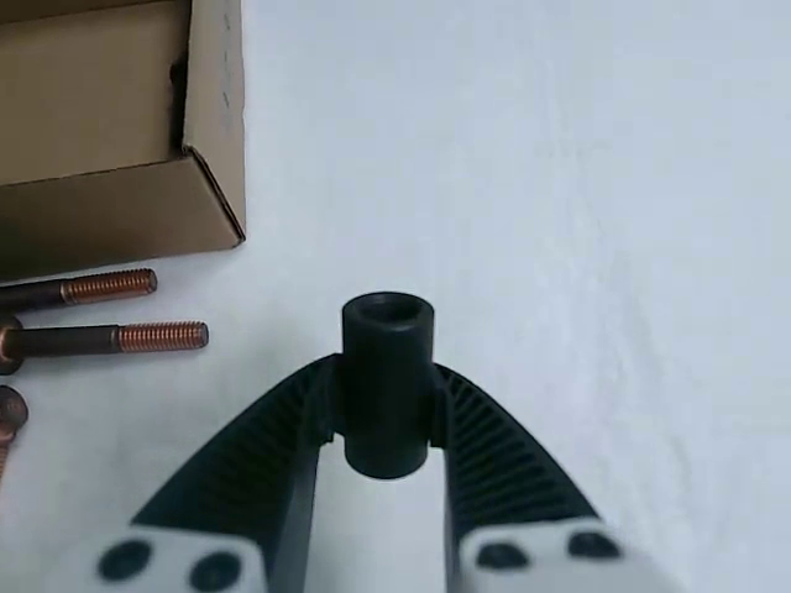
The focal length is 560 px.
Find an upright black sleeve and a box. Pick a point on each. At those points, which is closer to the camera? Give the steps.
Upright black sleeve: at (384, 326), depth ≈ 11.0 cm
Box: at (111, 122), depth ≈ 23.1 cm
Compare the depths: 11.0 < 23.1
Answer: upright black sleeve
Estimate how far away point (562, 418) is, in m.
0.173
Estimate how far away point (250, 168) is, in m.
0.219
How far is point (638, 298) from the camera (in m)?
0.187
